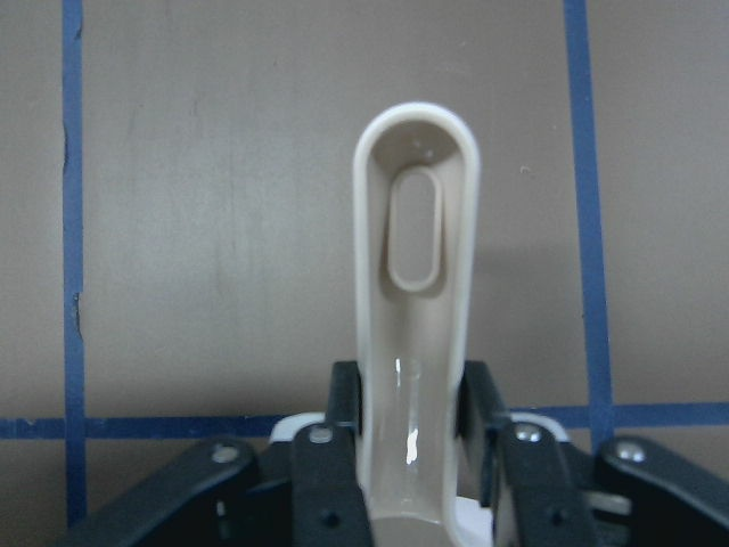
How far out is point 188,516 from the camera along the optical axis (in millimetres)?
89

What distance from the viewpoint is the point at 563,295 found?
0.23 metres

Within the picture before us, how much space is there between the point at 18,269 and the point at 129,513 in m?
0.22

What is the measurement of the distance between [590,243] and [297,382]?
143mm

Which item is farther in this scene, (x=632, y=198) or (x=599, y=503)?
(x=632, y=198)

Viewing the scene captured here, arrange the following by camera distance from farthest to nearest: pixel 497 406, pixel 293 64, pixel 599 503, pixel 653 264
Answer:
1. pixel 293 64
2. pixel 653 264
3. pixel 497 406
4. pixel 599 503

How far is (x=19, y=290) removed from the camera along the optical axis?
0.827 ft

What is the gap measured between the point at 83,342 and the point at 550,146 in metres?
0.23

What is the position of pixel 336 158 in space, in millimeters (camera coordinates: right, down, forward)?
(-15, -52, 242)

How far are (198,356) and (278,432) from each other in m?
0.14

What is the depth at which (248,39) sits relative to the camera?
0.25m

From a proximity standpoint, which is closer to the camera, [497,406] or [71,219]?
[497,406]

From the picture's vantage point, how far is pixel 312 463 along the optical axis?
0.10 meters

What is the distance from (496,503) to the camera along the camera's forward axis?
10.9 centimetres

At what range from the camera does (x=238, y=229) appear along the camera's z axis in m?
0.24

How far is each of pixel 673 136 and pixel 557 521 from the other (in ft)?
0.68

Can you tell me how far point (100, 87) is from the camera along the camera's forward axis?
255 millimetres

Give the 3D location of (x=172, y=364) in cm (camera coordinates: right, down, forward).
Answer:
(-9.0, 4.2, 24.2)

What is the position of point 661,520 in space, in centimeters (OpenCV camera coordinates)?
(5.3, 4.5, 9.5)

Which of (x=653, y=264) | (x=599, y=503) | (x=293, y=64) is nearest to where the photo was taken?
(x=599, y=503)

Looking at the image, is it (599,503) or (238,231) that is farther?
(238,231)

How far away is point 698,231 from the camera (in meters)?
0.23

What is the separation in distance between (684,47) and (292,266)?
0.20 m
